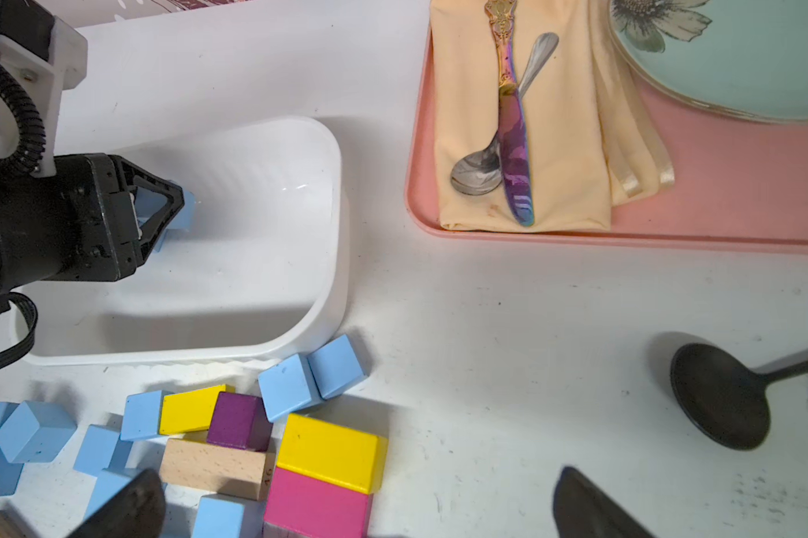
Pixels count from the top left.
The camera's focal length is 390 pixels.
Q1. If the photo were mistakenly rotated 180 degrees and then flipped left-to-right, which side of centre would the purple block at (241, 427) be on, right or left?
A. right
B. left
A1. B.

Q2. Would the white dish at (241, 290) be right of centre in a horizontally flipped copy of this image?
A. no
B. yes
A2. B.

